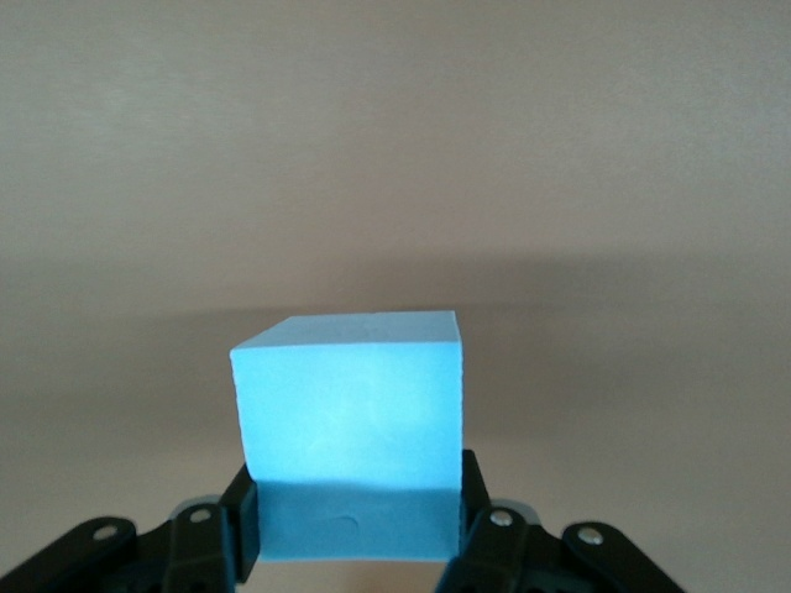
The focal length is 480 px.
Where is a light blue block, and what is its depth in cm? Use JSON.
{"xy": [350, 398], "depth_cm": 12.4}
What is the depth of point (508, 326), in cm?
26.2
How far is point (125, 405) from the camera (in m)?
0.258
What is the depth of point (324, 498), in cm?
12.9
